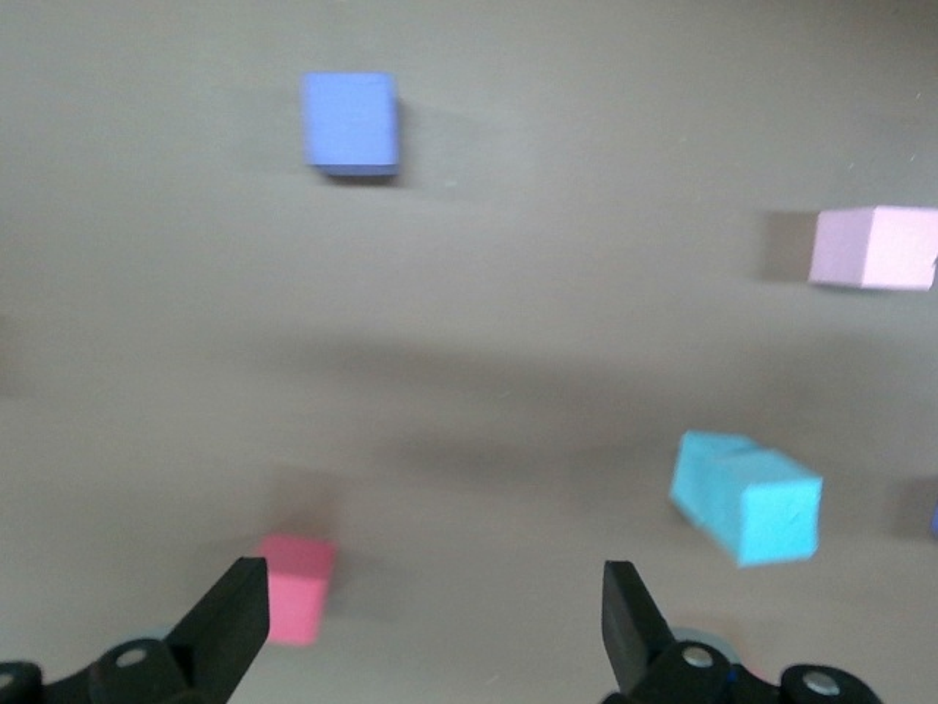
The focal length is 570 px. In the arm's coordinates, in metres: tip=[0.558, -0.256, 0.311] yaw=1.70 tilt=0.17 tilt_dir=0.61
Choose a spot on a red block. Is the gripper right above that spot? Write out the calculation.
Red block: pixel (298, 561)
Where the gripper would land: (430, 343)
Offset right in the picture ≈ -0.116 m
Offset up in the picture ≈ -0.170 m
Picture right, in the arm's axes = (cos(yaw), sin(yaw)) = (cos(1.70), sin(1.70)) = (-0.129, 0.992)
Picture up, in the arm's axes = (-sin(yaw), cos(yaw)) = (-0.992, -0.129)
Move = offset right × picture right + offset up × picture up = -0.116 × (-0.129, 0.992) + (-0.170) × (-0.992, -0.129) = (0.184, -0.093) m
New position = tip + move = (0.558, -0.256) + (0.184, -0.093) = (0.742, -0.349) m
Length of the move = √(0.184² + (-0.093)²) = 0.206 m
Lined up (within 0.02 m)? 0.206 ≥ 0.02, so no
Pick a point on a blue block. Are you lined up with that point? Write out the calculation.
Blue block: pixel (743, 492)
Where the gripper would land: (430, 343)
Offset right in the picture ≈ 0.222 m
Offset up in the picture ≈ -0.095 m
Picture right, in the arm's axes = (cos(yaw), sin(yaw)) = (cos(1.70), sin(1.70)) = (-0.129, 0.992)
Picture up, in the arm's axes = (-sin(yaw), cos(yaw)) = (-0.992, -0.129)
Move = offset right × picture right + offset up × picture up = 0.222 × (-0.129, 0.992) + (-0.095) × (-0.992, -0.129) = (0.066, 0.232) m
New position = tip + move = (0.558, -0.256) + (0.066, 0.232) = (0.624, -0.024) m
Length of the move = √(0.066² + 0.232²) = 0.241 m
Lined up (within 0.02 m)? 0.241 ≥ 0.02, so no
